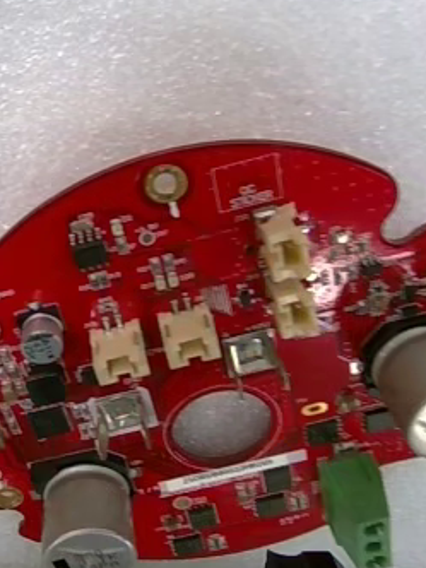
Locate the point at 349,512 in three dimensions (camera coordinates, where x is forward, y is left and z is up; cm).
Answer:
(12.7, -2.4, -4.1)

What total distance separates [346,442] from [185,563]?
44mm

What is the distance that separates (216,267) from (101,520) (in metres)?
0.05

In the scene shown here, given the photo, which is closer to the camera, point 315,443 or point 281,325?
point 281,325

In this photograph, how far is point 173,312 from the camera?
0.345ft

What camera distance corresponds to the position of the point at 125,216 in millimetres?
96

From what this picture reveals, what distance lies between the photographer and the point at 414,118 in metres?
0.12

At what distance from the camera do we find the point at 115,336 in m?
0.10

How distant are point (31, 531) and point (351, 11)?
109 millimetres

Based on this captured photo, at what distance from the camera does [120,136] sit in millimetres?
104

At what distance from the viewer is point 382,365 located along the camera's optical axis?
11.5 cm

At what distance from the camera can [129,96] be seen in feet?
0.34

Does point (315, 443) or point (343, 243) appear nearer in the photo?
point (343, 243)

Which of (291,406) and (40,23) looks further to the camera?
(291,406)

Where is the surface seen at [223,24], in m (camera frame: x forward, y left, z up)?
(0.102, -0.002, 0.039)

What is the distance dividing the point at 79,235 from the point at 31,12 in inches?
1.33

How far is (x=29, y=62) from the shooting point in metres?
0.10

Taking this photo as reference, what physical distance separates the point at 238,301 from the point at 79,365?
27mm

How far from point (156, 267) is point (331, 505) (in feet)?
0.20

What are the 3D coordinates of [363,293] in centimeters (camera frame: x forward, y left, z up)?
(11.1, -2.3, -0.1)

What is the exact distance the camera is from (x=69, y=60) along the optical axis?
3.87 inches
